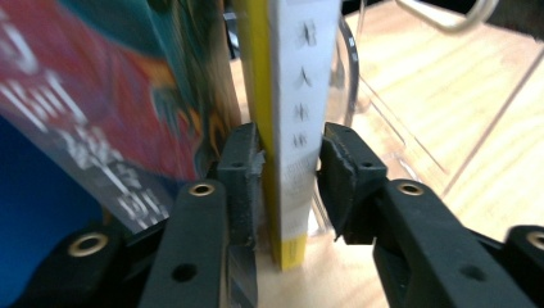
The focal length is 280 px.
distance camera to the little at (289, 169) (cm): 8.5
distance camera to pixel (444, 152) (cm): 21.6
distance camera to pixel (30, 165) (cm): 9.4
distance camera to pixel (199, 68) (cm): 11.4
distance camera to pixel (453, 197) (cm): 18.8
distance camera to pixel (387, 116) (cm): 24.8
